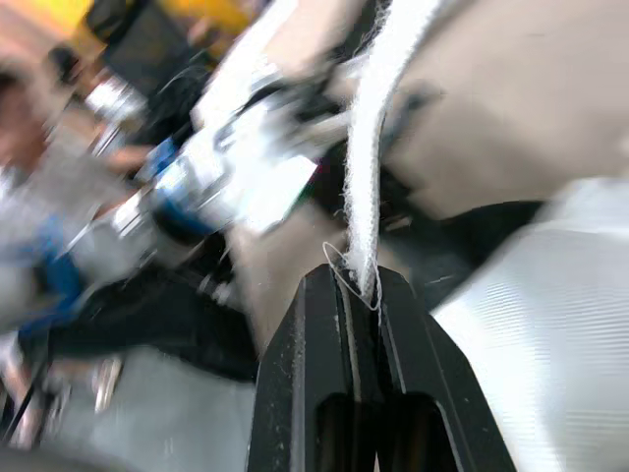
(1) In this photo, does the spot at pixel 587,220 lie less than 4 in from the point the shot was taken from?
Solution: no
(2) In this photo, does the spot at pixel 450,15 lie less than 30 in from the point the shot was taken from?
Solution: yes
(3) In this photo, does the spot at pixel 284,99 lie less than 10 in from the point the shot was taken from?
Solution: yes
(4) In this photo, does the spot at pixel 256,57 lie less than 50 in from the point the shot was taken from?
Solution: yes
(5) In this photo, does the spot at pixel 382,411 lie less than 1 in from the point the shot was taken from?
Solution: no
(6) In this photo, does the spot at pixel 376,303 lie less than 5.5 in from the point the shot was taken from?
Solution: yes
